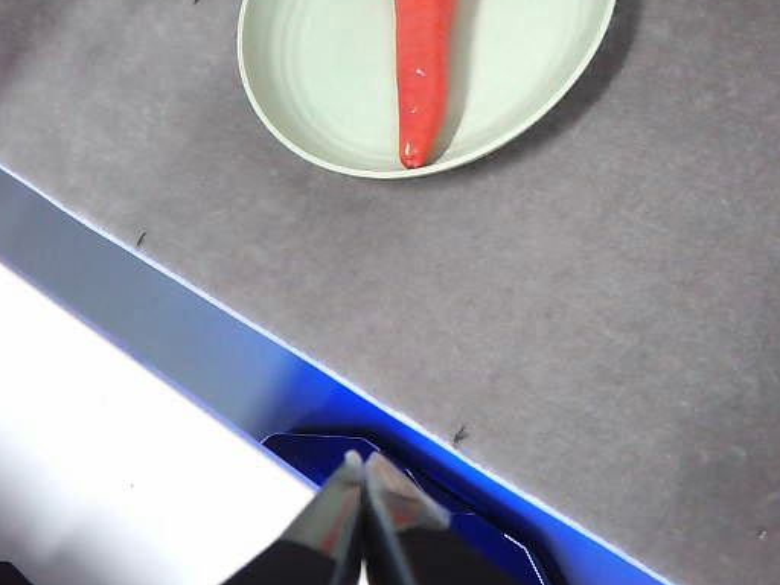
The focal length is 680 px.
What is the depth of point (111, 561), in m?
0.364
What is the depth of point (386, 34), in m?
0.383
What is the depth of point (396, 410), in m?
0.333
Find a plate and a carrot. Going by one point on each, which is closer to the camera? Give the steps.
Plate: pixel (314, 37), depth ≈ 39.8 cm
Carrot: pixel (430, 37), depth ≈ 33.9 cm
Comparison: 33.9 < 39.8
Answer: carrot
